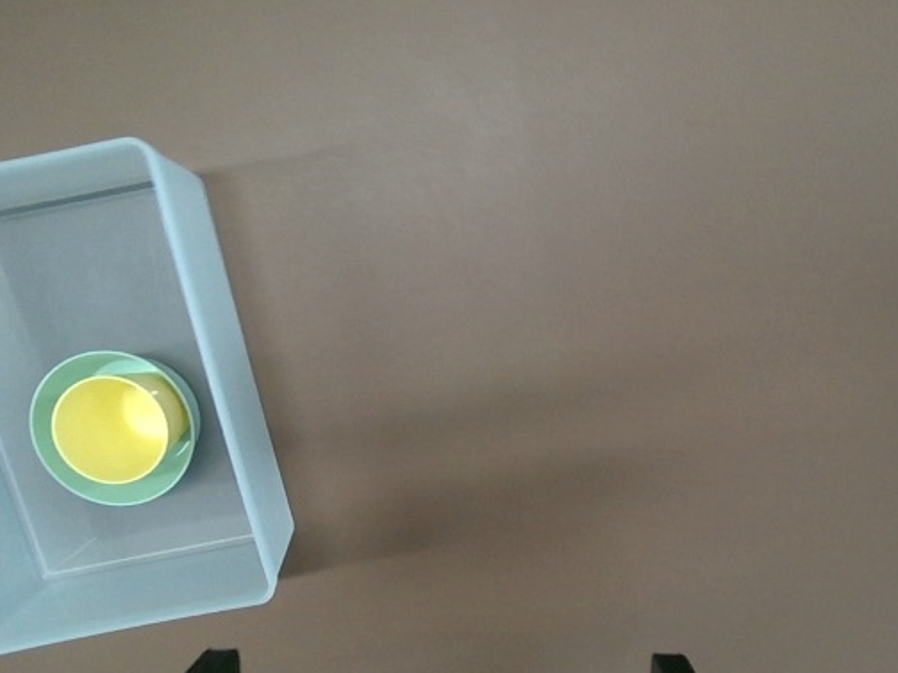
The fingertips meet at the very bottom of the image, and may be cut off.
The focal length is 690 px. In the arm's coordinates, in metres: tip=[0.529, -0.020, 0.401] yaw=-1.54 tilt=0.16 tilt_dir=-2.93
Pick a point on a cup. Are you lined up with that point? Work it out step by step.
Cup: at (109, 429)
Spot straight below the gripper: (465, 356)
Gap right in the image ≈ -0.258 m
Gap up in the image ≈ -0.036 m
Image right, in the arm's axes = (cos(yaw), sin(yaw)) = (cos(-1.54), sin(-1.54)) = (0.031, -1.000)
Image up, in the arm's axes = (-sin(yaw), cos(yaw)) = (1.000, 0.031)
Move = gap right * image right + gap up * image up = -0.258 * (0.031, -1.000) + (-0.036) * (1.000, 0.031) = (-0.044, 0.257) m
Goal = tip + move = (0.529, -0.020) + (-0.044, 0.257) = (0.485, 0.237) m
Length of the move = sqrt((-0.044)^2 + 0.257^2) = 0.261 m
Lined up (within 0.02 m)? 0.261 >= 0.02, so no
